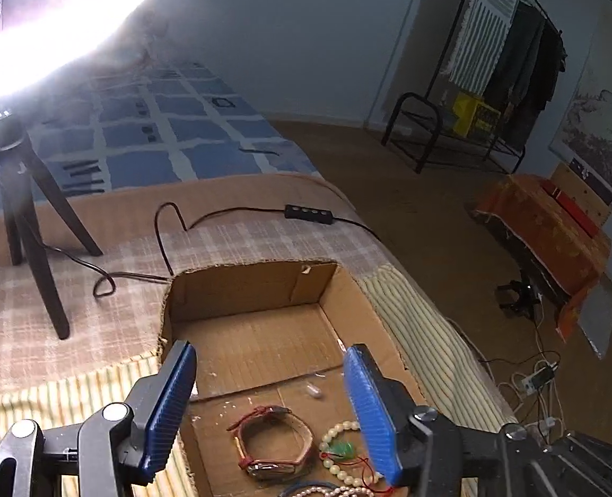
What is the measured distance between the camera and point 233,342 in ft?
0.907

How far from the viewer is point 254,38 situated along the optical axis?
1340 mm

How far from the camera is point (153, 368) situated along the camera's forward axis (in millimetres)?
241

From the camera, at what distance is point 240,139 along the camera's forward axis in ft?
2.147

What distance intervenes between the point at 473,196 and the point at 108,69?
1893 millimetres

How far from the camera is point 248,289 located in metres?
0.290

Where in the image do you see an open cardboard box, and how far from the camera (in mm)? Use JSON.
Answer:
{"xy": [348, 310], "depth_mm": 303}

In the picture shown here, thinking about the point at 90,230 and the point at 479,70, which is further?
the point at 479,70

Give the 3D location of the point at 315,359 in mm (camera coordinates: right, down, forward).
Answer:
(10, 102, 289)

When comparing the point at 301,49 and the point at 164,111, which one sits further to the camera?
the point at 301,49

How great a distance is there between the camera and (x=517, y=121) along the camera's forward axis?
189.7 cm

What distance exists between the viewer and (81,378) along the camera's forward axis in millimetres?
206

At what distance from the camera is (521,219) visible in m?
1.306

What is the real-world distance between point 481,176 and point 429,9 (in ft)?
4.059

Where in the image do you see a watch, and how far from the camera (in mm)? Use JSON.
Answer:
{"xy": [272, 444], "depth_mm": 221}

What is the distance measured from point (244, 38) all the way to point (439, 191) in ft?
4.106

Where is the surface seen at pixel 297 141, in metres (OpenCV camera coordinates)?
(-0.033, -0.537, 1.591)

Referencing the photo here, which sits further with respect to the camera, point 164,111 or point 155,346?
point 164,111

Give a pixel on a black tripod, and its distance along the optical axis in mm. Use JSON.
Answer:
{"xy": [27, 229], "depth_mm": 192}

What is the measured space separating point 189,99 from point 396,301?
0.763 meters

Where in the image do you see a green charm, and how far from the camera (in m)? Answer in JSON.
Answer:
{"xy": [338, 444], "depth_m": 0.230}
